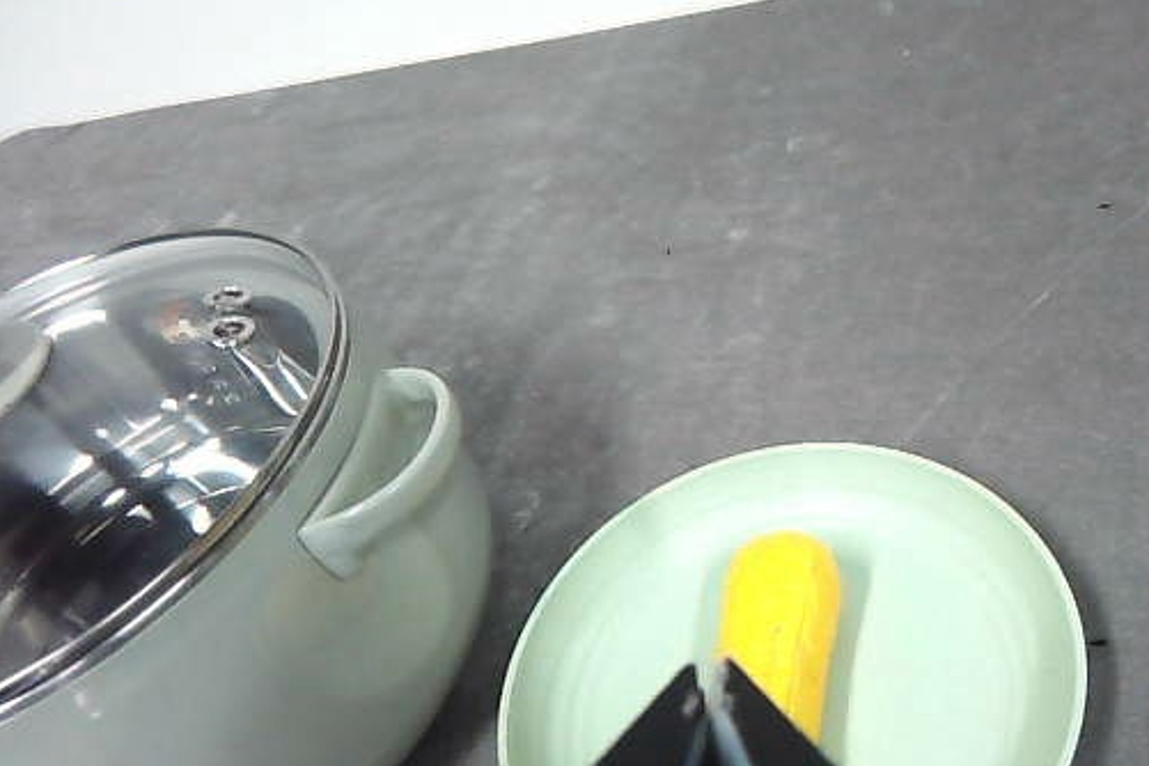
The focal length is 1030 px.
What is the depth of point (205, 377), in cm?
44.0
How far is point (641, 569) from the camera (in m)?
0.411
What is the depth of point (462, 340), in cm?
57.3
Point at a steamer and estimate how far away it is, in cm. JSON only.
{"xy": [303, 654], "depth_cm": 32.1}
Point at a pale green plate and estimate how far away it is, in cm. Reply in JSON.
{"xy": [968, 631], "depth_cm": 35.9}
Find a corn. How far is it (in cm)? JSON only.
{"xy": [785, 604], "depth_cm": 34.6}
